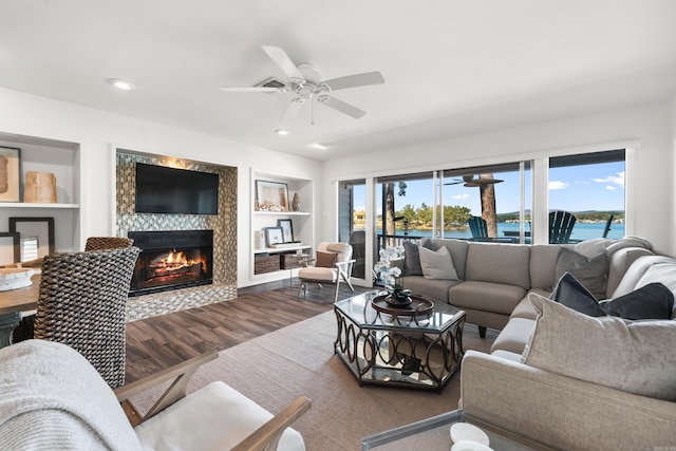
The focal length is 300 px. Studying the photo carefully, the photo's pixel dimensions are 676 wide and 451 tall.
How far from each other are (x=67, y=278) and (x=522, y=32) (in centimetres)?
306

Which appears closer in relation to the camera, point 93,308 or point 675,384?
point 675,384

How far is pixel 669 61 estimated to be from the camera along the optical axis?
2332 millimetres

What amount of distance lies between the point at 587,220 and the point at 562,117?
1.29 m

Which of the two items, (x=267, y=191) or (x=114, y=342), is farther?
(x=267, y=191)

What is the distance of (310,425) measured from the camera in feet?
5.89

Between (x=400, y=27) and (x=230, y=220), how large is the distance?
12.4 feet

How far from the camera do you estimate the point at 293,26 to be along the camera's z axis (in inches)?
76.6

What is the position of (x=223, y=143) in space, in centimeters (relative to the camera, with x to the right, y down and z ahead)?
(-175, -126, 453)

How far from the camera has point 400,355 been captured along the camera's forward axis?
2508mm

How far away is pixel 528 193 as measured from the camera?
397cm

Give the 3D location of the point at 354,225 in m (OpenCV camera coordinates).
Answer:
(0.33, 0.00, 5.91)

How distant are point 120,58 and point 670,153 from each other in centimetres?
518

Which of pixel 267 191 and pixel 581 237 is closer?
pixel 581 237

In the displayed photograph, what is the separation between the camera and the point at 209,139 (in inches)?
172

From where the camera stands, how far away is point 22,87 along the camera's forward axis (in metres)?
2.81

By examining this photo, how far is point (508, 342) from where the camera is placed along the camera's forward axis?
1.83 meters

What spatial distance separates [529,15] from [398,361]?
2.57 metres

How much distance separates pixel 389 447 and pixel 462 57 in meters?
2.56

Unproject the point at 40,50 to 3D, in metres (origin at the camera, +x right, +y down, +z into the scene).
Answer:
(-2.21, -1.30, 2.20)

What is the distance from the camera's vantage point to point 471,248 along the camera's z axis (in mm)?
3801

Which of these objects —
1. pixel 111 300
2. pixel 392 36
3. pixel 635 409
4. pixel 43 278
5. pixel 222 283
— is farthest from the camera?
pixel 222 283

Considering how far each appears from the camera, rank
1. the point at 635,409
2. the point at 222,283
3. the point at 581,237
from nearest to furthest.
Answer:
the point at 635,409
the point at 581,237
the point at 222,283
